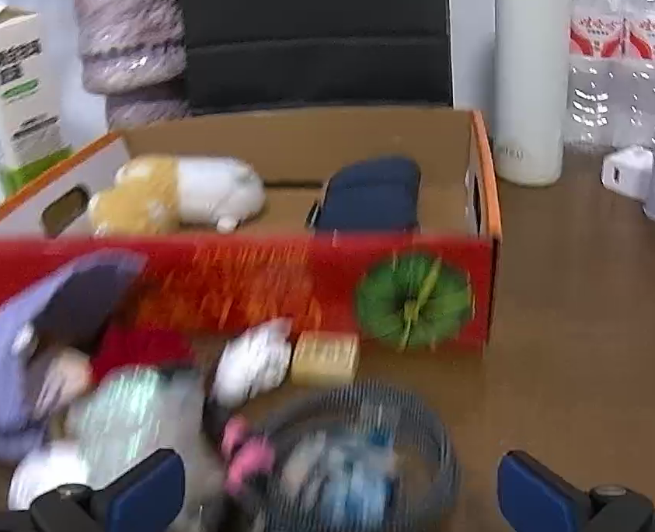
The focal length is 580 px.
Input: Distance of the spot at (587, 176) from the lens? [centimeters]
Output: 49.6 centimeters
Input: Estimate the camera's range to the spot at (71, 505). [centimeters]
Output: 8.1 centimeters
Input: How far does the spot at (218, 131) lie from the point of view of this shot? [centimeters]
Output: 49.3 centimeters
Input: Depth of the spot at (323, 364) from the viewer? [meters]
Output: 0.281 meters
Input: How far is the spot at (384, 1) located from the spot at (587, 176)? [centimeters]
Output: 24.2 centimeters
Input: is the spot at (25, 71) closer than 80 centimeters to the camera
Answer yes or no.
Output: Yes
